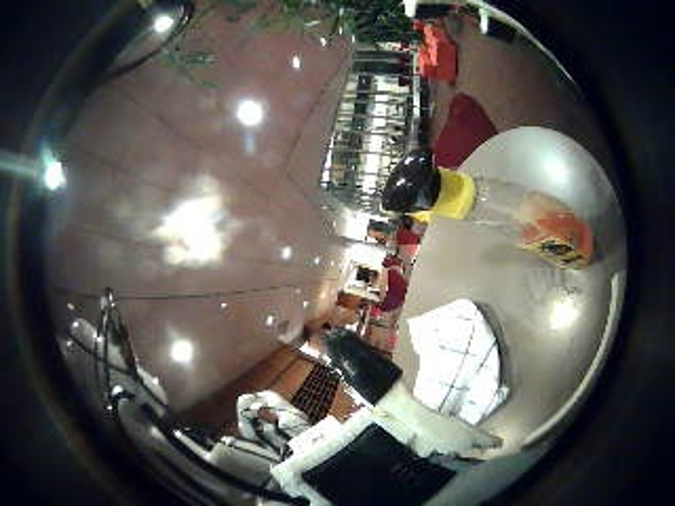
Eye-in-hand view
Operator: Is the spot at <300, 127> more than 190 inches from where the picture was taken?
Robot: Nope.
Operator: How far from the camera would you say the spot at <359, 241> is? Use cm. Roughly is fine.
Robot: 603 centimetres.
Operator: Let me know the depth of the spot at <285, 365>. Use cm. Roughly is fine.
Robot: 357 centimetres.
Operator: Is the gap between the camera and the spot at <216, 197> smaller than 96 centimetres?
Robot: Nope.
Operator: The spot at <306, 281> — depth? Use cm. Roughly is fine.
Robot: 494 centimetres.
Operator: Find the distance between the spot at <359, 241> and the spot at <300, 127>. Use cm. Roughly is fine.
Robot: 423 centimetres.
